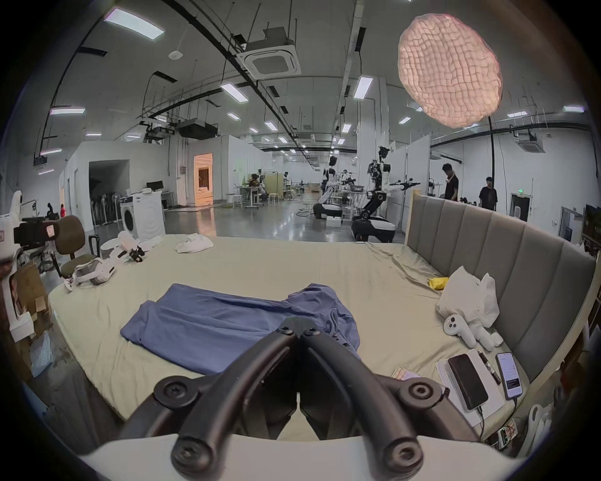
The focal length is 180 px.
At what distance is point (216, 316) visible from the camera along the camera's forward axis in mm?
453

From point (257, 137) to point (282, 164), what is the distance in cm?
179.7

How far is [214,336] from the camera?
0.383m

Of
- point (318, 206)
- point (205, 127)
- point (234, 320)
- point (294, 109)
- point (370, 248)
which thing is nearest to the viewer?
point (234, 320)

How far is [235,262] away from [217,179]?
23.857 ft

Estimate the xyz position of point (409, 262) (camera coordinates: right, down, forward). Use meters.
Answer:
(0.567, 0.111, 0.813)

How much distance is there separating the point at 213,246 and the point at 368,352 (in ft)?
3.278

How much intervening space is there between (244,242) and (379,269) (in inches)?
31.83

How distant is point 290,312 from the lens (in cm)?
49.1

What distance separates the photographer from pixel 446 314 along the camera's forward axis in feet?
1.338

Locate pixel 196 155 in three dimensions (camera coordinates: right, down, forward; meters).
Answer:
(-4.572, -3.745, 6.398)

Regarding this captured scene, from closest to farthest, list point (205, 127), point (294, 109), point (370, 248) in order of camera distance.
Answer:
1. point (370, 248)
2. point (205, 127)
3. point (294, 109)

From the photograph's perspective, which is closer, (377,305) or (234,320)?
(234,320)

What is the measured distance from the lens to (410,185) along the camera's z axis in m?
2.219

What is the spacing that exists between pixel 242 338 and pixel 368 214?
2.663m

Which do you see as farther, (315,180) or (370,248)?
(315,180)

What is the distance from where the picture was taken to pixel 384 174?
7.493 ft

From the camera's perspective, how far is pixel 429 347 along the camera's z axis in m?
0.332

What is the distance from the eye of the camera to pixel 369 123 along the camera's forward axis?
5005 millimetres

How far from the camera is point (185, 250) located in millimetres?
898

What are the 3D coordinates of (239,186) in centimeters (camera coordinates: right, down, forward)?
(-236.4, -209.8, 640.6)

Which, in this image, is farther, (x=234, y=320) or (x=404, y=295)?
(x=404, y=295)

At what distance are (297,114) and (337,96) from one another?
2.164 metres
